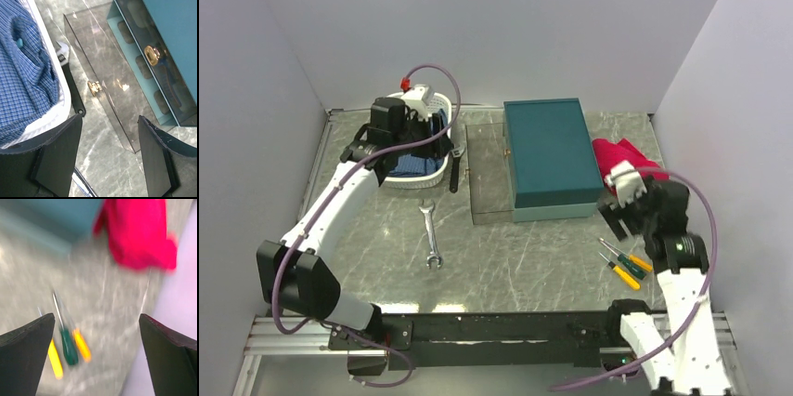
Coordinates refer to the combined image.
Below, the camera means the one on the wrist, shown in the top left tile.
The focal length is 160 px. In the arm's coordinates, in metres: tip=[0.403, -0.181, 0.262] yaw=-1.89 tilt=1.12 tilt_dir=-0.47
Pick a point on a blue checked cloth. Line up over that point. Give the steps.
Blue checked cloth: pixel (14, 73)
Where the gripper would land: (84, 128)
Gap right in the image ≈ -0.146 m
Gap up in the image ≈ 0.099 m
Image right, in the arm's axes = (cos(yaw), sin(yaw)) = (cos(-1.89), sin(-1.89)) = (-0.314, -0.949)
Image up, in the arm's axes = (-sin(yaw), cos(yaw)) = (0.949, -0.314)
Move = gap right × image right + gap up × image up = -0.146 × (-0.314, -0.949) + 0.099 × (0.949, -0.314) = (0.140, 0.107) m
Goal = tip + move = (0.403, -0.181) + (0.140, 0.107) = (0.543, -0.074) m
Distance to move = √(0.140² + 0.107²) = 0.176 m
Lined up to begin with (within 0.02 m)? 0.176 ≥ 0.02, so no
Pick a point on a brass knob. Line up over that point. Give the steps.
Brass knob: pixel (94, 87)
Where the gripper would land: (84, 128)
Gap right in the image ≈ 0.013 m
Gap up in the image ≈ 0.085 m
Image right, in the arm's axes = (cos(yaw), sin(yaw)) = (cos(-1.89), sin(-1.89)) = (-0.314, -0.949)
Image up, in the arm's axes = (-sin(yaw), cos(yaw)) = (0.949, -0.314)
Move = gap right × image right + gap up × image up = 0.013 × (-0.314, -0.949) + 0.085 × (0.949, -0.314) = (0.077, -0.039) m
Goal = tip + move = (0.403, -0.181) + (0.077, -0.039) = (0.480, -0.220) m
Distance to move = √(0.077² + (-0.039)²) = 0.086 m
Lined up to begin with (within 0.02 m)? 0.086 ≥ 0.02, so no
